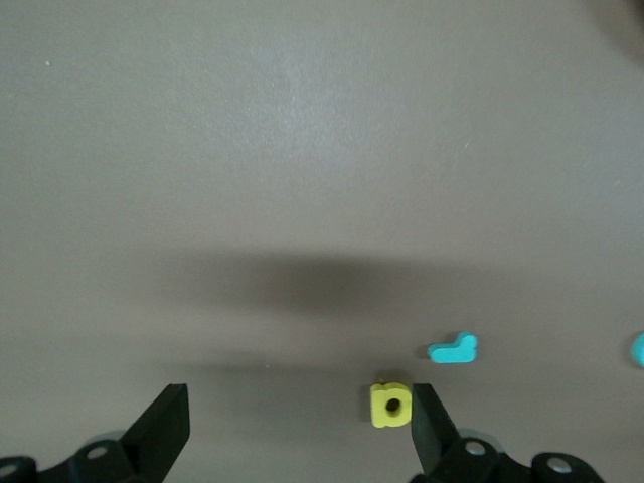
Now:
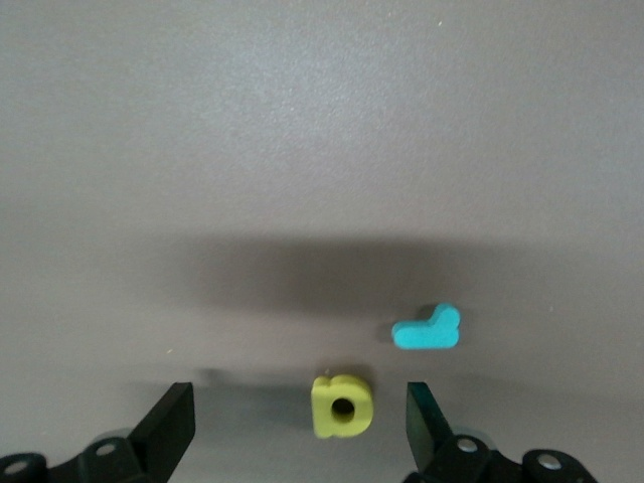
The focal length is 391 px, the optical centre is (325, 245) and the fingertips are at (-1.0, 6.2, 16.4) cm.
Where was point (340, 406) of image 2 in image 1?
[391, 404]
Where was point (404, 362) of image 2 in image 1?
[435, 373]
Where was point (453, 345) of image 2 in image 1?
[471, 360]
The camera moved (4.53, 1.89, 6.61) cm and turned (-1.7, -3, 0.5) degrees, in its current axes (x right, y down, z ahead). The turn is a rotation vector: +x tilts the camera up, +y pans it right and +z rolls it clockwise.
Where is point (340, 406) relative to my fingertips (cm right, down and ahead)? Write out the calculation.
In image 1: (391, 404)
Lens distortion: small
Without the rotation = (391, 404) rotated by (1.7, 3, -0.5) degrees = (413, 392)
Parallax in x = 413 - 340 = 73 px
Pixels from centre = 413 - 325 = 88 px
Depth = (focal length * move right - pixels from centre * move ahead) / parallax = (391 * 4.53 - 88 * 6.61) / 73 = (1771.23 - 581.68) / 73 = 1189.55 / 73 = 16.3 cm
Right of the camera = (x - centre x) * depth / focal length = (340 - 325) * 16.3 / 391 = 0.6 cm
Down from the camera = (y - centre y) * depth / focal length = (406 - 245) * 16.3 / 391 = 6.7 cm
From the fingertips = (right, down, depth) - fingertips = (0.6, 6.7, 16.3) - (-1.0, 6.2, 16.4) = (1.6, 0.5, -0.1) cm
Is that point where the fingertips would close? yes
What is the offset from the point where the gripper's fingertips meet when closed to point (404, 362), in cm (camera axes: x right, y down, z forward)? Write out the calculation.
In image 1: (435, 373)
Lens distortion: small
Without the rotation = (435, 373) rotated by (1.7, 3, -0.5) degrees = (457, 361)
Parallax in x = 457 - 404 = 53 px
Pixels from centre = 457 - 325 = 132 px
Depth = (focal length * move right - pixels from centre * move ahead) / parallax = (391 * 4.53 - 132 * 6.61) / 53 = (1771.23 - 872.52) / 53 = 898.71 / 53 = 17.0 cm
Right of the camera = (x - centre x) * depth / focal length = (404 - 325) * 17.0 / 391 = 3.4 cm
Down from the camera = (y - centre y) * depth / focal length = (362 - 245) * 17.0 / 391 = 5.1 cm
From the fingertips = (right, down, depth) - fingertips = (3.4, 5.1, 17.0) - (-1.0, 6.2, 16.4) = (4.4, -1.1, 0.6) cm
Is that point where the fingertips would close? maybe
